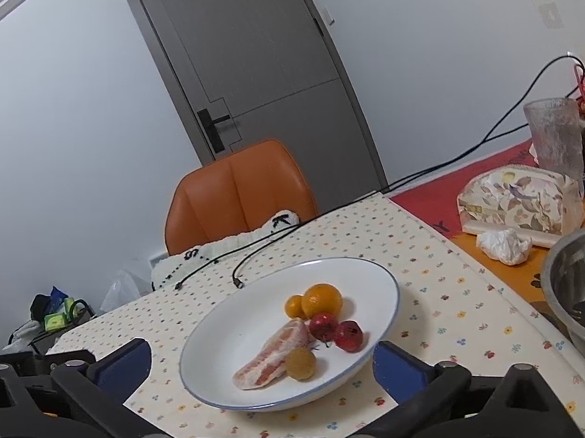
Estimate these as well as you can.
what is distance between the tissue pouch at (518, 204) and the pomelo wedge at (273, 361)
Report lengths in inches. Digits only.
11.2

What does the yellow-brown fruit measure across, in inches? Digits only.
1.0

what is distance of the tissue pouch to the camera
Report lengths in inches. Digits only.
11.0

